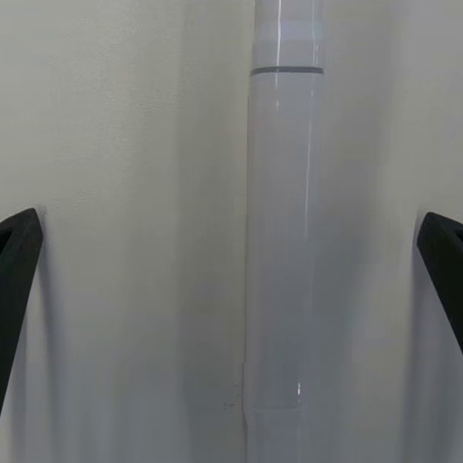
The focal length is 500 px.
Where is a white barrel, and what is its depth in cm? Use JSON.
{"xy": [281, 276], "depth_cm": 12.3}
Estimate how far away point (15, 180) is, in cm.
13.0
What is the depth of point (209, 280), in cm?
13.5
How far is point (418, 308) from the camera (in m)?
0.137
